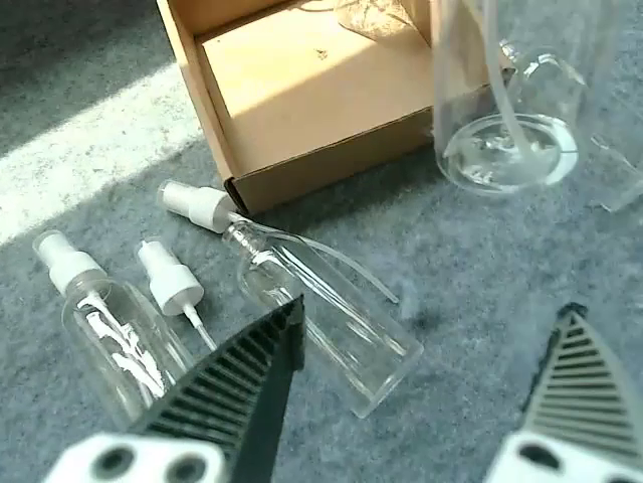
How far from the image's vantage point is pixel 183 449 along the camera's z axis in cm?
7.7

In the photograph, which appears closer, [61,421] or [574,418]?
[574,418]

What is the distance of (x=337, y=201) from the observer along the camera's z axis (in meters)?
0.257

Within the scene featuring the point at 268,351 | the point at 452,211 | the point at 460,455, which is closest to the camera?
the point at 268,351

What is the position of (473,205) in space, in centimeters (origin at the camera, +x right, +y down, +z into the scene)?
(8.3, -1.9, 24.7)

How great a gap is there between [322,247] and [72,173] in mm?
170

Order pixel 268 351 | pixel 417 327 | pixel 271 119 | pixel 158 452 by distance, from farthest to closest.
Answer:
pixel 271 119 → pixel 417 327 → pixel 268 351 → pixel 158 452

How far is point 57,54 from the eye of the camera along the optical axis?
327mm

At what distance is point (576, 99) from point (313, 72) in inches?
6.15

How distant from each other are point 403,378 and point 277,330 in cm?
12.1

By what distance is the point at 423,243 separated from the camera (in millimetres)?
242

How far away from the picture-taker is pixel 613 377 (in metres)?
0.087

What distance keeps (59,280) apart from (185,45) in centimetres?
14.9

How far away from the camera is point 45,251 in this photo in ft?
0.801

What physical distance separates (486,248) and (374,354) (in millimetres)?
81

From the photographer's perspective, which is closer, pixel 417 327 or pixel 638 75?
pixel 417 327

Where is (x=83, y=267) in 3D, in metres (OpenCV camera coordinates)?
(-0.123, 0.014, 0.235)

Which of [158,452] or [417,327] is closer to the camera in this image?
[158,452]

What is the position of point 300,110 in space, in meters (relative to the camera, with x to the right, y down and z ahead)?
(-0.013, -0.081, 0.281)

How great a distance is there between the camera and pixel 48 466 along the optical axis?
224mm

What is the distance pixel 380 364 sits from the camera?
0.222 meters

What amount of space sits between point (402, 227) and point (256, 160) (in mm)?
95

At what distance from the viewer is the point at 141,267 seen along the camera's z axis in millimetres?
257
